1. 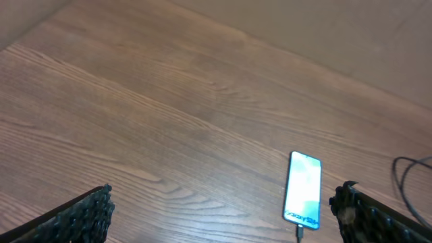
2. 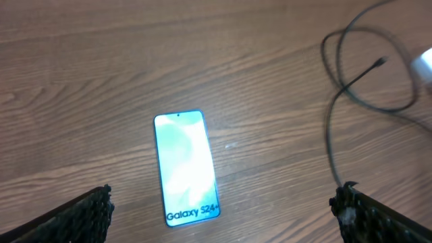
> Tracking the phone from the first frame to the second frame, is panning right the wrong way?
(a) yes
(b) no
(a)
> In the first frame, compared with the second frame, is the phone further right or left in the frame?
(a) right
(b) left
(a)
